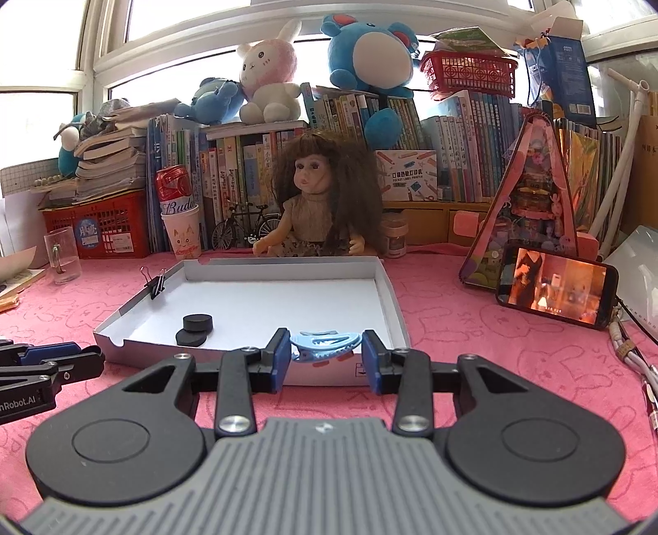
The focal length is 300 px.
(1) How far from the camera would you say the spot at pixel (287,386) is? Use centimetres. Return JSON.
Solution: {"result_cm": 23.8}
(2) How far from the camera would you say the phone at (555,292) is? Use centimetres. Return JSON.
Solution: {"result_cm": 30.0}
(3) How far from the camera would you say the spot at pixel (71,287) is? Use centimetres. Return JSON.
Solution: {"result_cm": 42.9}
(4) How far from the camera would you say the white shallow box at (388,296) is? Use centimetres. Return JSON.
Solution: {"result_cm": 33.2}
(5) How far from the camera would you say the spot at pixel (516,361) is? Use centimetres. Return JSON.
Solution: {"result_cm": 24.3}
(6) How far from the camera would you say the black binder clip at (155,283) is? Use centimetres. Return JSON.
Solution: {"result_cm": 36.2}
